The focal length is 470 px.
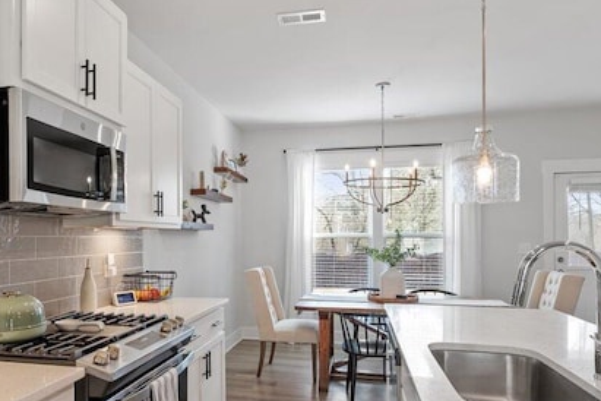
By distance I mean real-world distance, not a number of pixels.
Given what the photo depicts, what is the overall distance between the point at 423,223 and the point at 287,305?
1.87 m

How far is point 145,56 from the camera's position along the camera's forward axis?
3461mm

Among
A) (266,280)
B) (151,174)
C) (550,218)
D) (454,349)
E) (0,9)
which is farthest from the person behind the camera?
(550,218)

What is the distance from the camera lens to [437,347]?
1798 mm

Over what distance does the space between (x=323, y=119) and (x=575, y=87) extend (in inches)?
94.9

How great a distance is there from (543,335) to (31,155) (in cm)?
208

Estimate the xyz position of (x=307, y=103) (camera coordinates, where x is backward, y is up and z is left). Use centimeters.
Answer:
(-496, 98, -5)

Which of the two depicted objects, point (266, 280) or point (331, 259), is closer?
point (266, 280)

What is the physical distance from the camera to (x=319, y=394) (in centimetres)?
378

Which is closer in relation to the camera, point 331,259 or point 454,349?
point 454,349

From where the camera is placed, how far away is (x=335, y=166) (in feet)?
19.3

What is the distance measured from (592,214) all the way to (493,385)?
14.3 ft

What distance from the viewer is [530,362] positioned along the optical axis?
177 cm

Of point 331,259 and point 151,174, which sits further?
point 331,259

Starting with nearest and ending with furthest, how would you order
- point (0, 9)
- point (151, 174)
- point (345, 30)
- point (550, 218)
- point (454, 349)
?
point (0, 9) < point (454, 349) < point (151, 174) < point (345, 30) < point (550, 218)

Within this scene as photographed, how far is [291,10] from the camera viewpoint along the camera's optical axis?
9.80 ft

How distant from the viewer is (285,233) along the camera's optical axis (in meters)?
5.89

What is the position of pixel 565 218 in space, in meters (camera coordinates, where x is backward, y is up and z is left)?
(-5.46, -0.22, -2.81)

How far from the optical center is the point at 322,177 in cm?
592

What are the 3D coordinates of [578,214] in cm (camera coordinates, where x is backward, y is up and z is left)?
(-547, -17, -295)

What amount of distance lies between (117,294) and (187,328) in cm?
69

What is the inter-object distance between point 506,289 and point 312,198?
237 centimetres

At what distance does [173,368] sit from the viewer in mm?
1928
